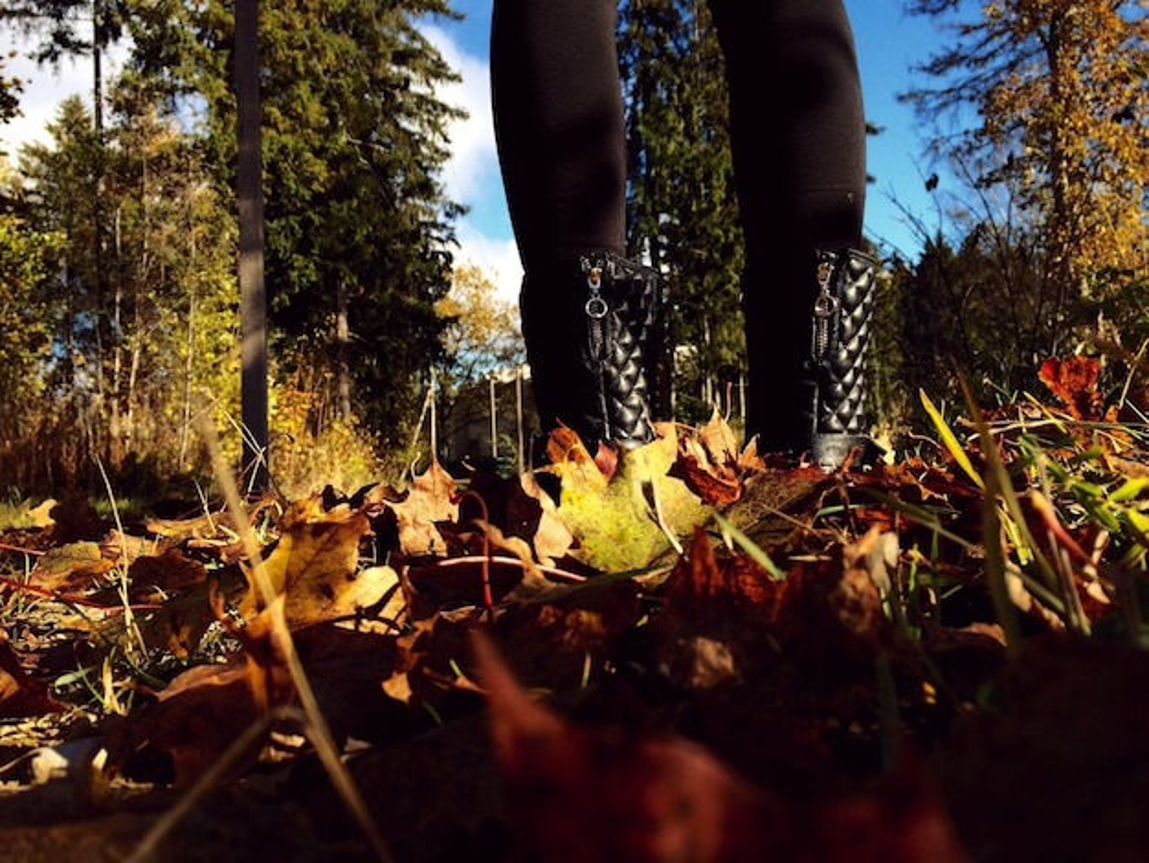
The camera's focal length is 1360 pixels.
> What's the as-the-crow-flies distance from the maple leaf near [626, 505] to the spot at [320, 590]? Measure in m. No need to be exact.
Close to 0.19 m.
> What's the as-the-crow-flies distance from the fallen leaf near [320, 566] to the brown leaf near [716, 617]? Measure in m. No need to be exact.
Close to 0.24 m.
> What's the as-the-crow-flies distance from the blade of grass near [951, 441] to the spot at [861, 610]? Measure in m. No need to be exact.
Close to 0.18 m.
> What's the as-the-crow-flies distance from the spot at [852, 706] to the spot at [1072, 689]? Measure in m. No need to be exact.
Close to 0.15 m.
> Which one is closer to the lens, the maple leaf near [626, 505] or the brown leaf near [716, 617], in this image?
Looks like the brown leaf.
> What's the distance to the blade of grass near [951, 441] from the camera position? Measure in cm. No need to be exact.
It's roughly 72 cm from the lens.
